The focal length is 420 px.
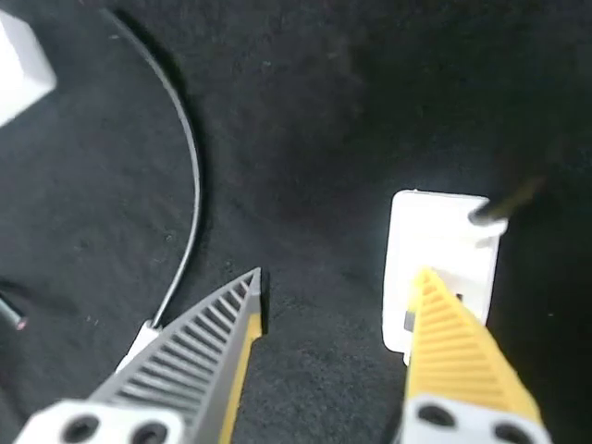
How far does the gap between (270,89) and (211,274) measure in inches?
3.06

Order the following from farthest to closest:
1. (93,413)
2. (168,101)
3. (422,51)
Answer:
1. (168,101)
2. (422,51)
3. (93,413)

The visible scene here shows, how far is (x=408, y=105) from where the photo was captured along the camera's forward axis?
146mm

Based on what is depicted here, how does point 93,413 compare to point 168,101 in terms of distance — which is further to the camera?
point 168,101

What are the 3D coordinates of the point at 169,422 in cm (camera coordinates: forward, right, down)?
(7.2, -2.0, 3.5)

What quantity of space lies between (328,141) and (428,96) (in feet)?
0.121

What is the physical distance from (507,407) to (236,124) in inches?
4.84

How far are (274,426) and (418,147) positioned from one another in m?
0.130

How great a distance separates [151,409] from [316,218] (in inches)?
3.89

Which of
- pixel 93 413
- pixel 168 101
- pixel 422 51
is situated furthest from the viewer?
pixel 168 101

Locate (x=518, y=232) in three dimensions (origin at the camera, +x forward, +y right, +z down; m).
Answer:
(0.148, 0.081, 0.006)

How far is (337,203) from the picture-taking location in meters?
0.158

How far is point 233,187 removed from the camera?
0.165 meters

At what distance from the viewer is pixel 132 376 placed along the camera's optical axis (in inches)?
3.37

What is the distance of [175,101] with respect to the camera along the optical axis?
6.40 inches

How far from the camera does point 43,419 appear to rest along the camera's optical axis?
0.072m

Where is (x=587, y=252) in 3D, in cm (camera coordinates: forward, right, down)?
(14.5, 10.4, 1.2)

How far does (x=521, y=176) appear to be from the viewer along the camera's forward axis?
0.144 m

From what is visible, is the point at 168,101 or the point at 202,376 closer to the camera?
the point at 202,376

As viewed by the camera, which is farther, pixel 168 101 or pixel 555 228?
pixel 168 101

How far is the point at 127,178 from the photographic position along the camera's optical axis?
17.7 cm

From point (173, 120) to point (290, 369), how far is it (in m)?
0.112

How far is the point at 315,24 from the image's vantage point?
14.7cm
